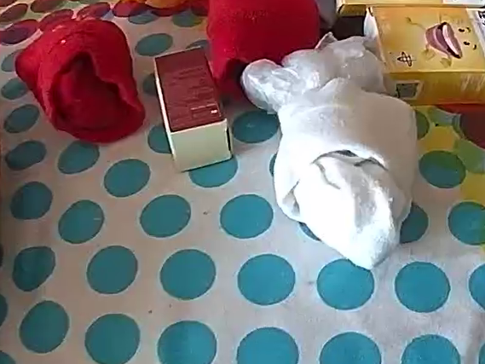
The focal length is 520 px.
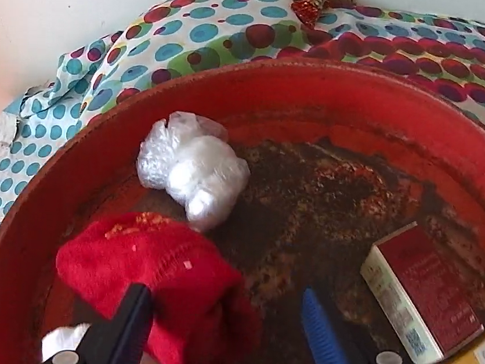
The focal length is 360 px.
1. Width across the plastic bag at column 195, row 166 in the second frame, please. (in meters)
That'd be about 0.046 meters.
